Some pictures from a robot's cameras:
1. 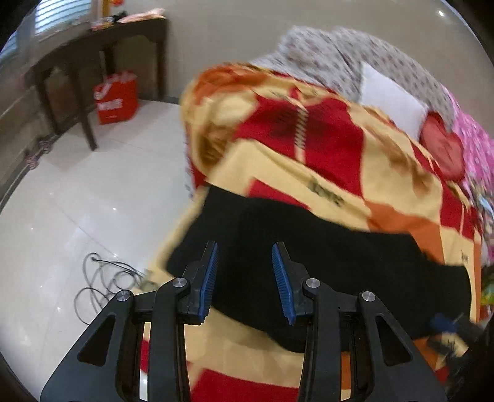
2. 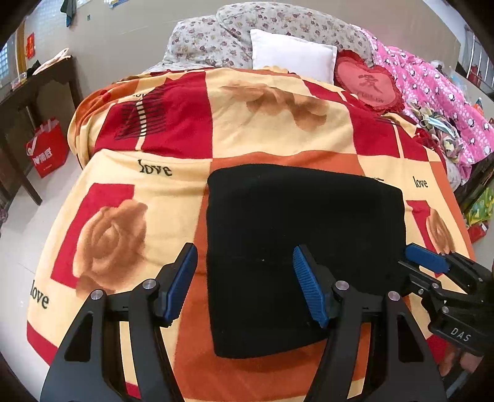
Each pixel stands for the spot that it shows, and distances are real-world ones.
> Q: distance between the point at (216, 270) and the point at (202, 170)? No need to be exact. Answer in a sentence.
A string stretched from the point at (216, 270) to the point at (202, 170) would measure 144 mm.
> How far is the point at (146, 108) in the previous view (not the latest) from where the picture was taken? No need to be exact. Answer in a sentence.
Seen from the camera, the point at (146, 108) in the previous view (not the latest) lies at a depth of 1314 mm.
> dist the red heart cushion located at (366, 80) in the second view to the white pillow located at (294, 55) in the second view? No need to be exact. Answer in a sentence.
The direct distance between the red heart cushion located at (366, 80) in the second view and the white pillow located at (294, 55) in the second view works out to 384 mm.
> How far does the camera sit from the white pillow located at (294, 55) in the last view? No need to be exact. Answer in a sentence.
Looking through the camera, the white pillow located at (294, 55) in the last view is about 599 mm away.
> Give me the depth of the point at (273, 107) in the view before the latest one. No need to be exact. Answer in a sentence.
The point at (273, 107) in the view before the latest one lies at roughly 318 mm from the camera.
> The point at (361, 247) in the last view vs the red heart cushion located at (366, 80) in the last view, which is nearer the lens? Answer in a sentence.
Between the point at (361, 247) in the last view and the red heart cushion located at (366, 80) in the last view, the one closer to the camera is the point at (361, 247) in the last view.
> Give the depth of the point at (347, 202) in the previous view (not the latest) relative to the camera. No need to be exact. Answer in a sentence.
The point at (347, 202) in the previous view (not the latest) has a depth from the camera of 254 mm.
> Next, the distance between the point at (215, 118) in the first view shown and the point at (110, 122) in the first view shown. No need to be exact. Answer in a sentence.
The point at (110, 122) in the first view shown lies at a distance from the point at (215, 118) in the first view shown of about 1323 mm.
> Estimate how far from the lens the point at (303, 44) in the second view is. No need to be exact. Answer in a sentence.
The point at (303, 44) in the second view appears at a camera distance of 598 mm.
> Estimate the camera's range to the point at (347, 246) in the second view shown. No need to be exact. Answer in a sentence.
The distance from the camera to the point at (347, 246) in the second view shown is 133 mm.
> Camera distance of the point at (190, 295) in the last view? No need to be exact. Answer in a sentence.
The depth of the point at (190, 295) in the last view is 150 mm.
